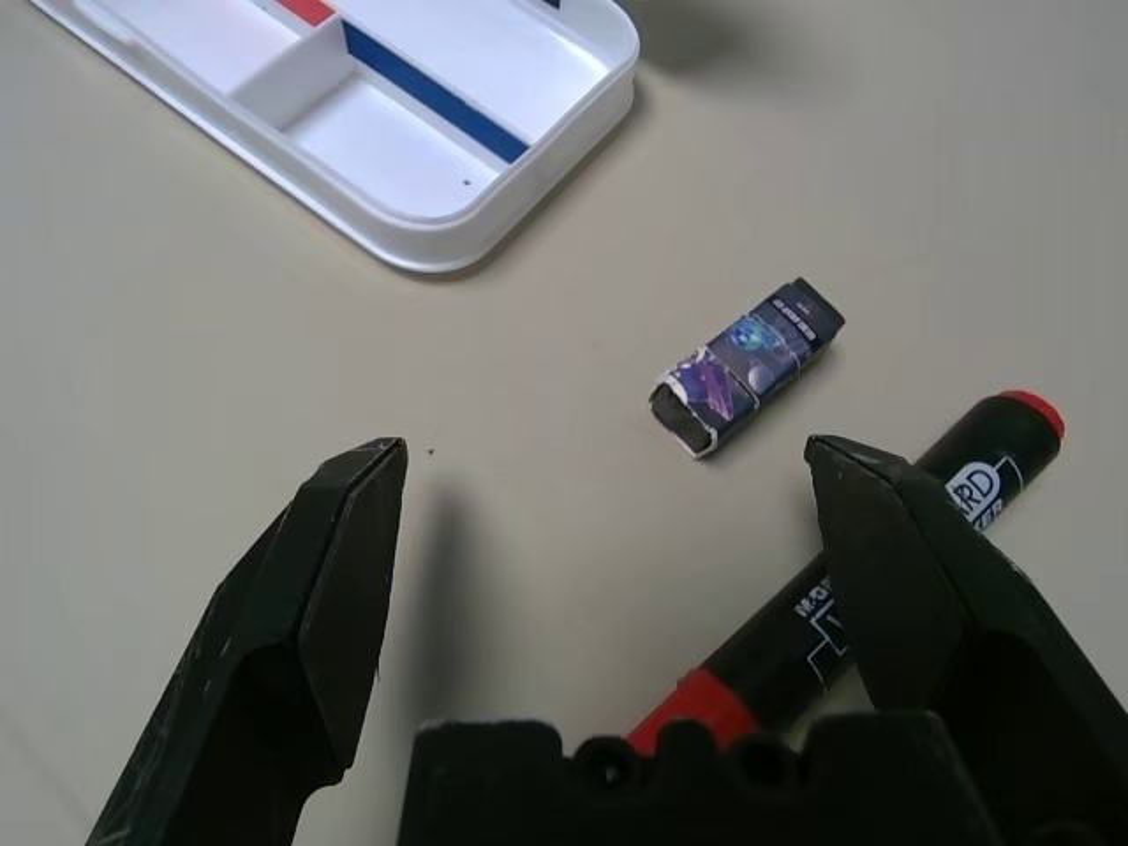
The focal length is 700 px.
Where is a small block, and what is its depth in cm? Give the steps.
Location: (744, 369)
Edges: (670, 431), (817, 293)
Span in pixels = √((817 − 670)² + (431 − 293)²) = 202 px
Actual span ≈ 4.5 cm
Depth = focal length × actual span / span in pixels = 700 × 4.5 / 202 = 15.6 cm
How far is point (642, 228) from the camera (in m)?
0.17
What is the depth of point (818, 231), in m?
0.17
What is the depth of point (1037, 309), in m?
0.17
